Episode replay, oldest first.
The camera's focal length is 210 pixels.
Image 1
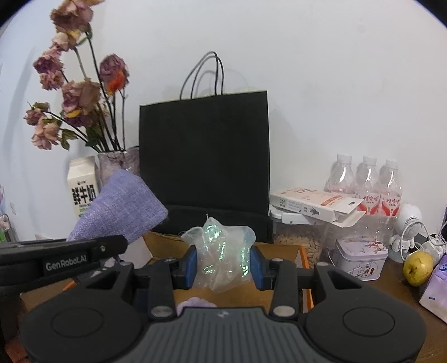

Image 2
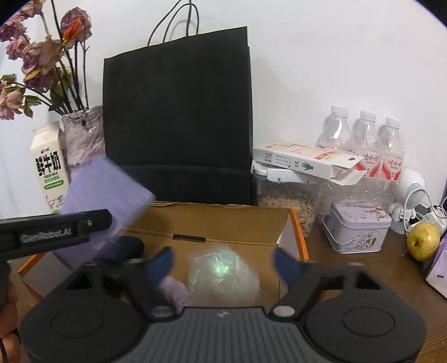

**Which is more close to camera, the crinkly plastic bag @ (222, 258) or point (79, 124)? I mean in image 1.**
The crinkly plastic bag @ (222, 258).

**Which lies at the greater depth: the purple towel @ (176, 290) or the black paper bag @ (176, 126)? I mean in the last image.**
The black paper bag.

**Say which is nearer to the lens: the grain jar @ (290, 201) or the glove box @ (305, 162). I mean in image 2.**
The glove box.

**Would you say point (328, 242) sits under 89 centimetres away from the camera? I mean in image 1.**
Yes.

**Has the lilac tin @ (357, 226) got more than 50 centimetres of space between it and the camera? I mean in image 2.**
No.

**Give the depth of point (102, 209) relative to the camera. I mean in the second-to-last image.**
~17.2 centimetres.

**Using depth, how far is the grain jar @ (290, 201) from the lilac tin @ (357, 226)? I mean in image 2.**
~11.7 centimetres.

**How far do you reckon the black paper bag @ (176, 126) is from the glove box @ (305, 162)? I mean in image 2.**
~18.6 centimetres.

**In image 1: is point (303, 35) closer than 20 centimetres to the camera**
No.

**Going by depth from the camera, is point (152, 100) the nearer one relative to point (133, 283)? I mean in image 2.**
No.

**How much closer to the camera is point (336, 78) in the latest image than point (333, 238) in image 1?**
9.3 centimetres.

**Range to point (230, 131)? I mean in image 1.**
~32.1 centimetres.

